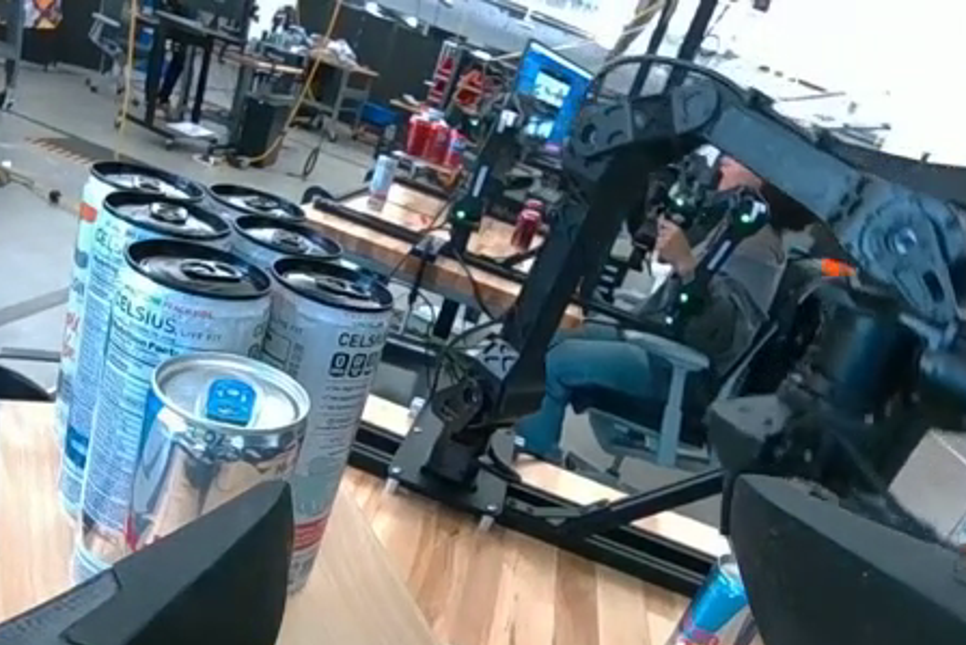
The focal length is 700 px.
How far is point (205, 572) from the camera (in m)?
0.074
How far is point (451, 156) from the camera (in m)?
2.186
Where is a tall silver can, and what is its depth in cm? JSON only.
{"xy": [229, 406], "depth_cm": 23.4}
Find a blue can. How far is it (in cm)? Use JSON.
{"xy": [712, 635], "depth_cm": 54.9}
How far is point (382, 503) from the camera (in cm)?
72.5
